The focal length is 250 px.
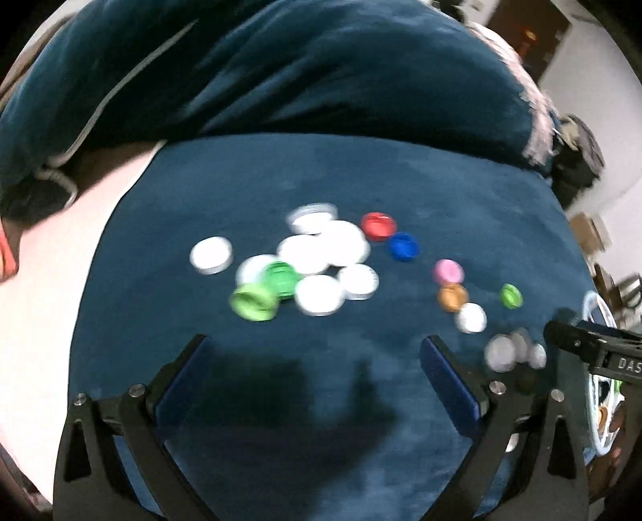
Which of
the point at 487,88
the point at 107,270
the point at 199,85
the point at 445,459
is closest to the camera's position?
the point at 445,459

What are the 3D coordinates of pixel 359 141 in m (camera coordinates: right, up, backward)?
(0.064, 0.203, -0.359)

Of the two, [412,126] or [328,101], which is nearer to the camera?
[328,101]

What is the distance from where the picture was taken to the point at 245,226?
0.757ft

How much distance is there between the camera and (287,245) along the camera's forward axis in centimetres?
20.9

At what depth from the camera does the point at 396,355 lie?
0.188 metres

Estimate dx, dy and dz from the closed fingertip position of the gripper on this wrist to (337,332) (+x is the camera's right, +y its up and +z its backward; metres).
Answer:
(0.014, -0.018, -0.060)

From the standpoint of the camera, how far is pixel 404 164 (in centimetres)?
34.7

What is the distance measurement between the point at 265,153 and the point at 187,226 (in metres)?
0.151

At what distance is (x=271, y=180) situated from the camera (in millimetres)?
273

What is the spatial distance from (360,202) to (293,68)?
0.675 ft

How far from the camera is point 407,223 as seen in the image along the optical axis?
27.5cm

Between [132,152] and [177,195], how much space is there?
0.154 meters

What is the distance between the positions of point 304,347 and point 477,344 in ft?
0.571

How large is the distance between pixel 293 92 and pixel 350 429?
15.16 inches

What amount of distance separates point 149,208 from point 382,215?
25.9cm

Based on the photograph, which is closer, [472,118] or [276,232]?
[276,232]

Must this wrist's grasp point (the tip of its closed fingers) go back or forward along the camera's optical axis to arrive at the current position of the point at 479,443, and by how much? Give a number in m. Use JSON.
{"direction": "back", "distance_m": 0.086}

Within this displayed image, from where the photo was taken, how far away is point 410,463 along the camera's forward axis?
0.139 m

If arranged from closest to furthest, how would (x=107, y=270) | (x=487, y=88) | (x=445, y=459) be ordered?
(x=445, y=459) < (x=107, y=270) < (x=487, y=88)

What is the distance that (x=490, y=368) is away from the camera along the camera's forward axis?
0.192m

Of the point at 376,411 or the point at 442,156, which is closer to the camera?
the point at 376,411

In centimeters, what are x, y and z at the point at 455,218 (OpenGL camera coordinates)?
(18.8, 6.8, -30.3)

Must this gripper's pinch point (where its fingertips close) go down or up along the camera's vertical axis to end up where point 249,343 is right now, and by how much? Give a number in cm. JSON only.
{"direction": "down", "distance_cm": 2.3}

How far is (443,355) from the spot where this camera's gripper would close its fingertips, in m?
0.066

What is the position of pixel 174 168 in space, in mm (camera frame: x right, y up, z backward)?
(-190, 129, -262)

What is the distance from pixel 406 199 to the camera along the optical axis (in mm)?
300
